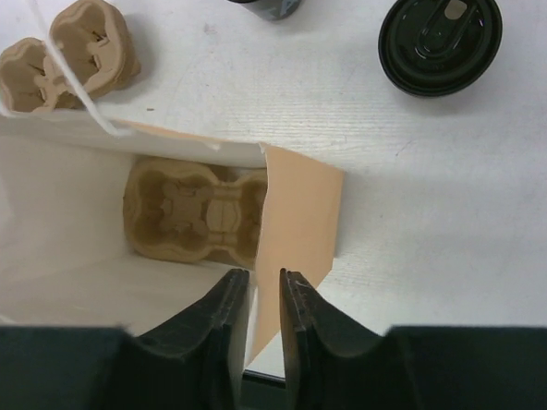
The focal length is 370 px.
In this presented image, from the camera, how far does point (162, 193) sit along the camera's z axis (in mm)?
359

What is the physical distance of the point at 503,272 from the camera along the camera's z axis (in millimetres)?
377

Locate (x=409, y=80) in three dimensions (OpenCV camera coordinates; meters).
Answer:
(0.110, -0.100, 0.296)

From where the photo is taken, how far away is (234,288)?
0.367 feet

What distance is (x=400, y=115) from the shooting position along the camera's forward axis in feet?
1.282

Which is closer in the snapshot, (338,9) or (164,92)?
(338,9)

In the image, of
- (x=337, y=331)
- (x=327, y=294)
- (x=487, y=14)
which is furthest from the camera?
(x=327, y=294)

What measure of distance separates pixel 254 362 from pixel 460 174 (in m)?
0.343

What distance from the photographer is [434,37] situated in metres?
0.280

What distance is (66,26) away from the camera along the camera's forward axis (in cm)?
44.8

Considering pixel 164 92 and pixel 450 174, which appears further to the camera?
pixel 164 92

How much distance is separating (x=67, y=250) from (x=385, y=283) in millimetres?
328

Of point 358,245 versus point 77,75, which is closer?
point 358,245

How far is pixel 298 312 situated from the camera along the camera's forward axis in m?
0.091

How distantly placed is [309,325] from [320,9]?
1.332 ft

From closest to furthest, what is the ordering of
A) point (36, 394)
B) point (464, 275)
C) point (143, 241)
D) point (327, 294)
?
point (36, 394) → point (143, 241) → point (464, 275) → point (327, 294)

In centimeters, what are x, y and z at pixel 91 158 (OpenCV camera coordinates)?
(-15.9, -4.1, 31.2)

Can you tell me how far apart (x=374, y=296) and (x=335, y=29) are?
0.304 metres

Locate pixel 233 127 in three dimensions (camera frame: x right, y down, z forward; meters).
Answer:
(-0.050, -0.096, 0.452)

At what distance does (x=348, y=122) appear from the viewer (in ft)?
1.341

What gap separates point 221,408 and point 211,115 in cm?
42.9

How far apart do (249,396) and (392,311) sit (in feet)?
0.762

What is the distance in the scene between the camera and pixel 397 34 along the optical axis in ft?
0.943
